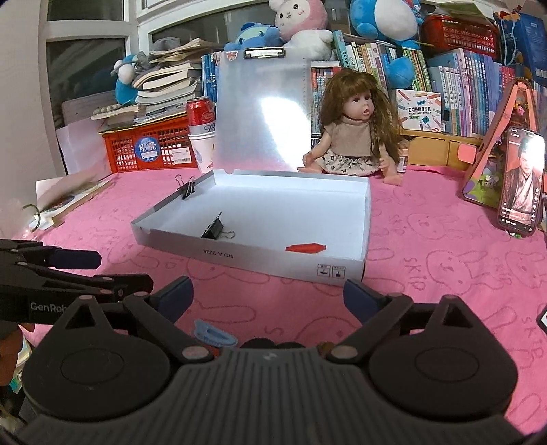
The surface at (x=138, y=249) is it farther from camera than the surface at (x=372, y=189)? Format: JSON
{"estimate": false}

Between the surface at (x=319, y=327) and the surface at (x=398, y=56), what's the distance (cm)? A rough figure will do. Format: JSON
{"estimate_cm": 63}

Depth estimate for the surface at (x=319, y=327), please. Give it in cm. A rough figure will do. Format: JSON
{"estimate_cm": 20}

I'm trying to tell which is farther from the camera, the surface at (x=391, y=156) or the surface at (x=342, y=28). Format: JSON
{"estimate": "surface at (x=342, y=28)"}

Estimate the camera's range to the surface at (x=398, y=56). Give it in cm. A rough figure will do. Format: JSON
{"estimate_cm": 48}

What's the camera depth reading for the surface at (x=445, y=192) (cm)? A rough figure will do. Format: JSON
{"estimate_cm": 41}

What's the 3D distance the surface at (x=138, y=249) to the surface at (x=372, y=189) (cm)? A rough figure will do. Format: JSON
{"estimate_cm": 40}

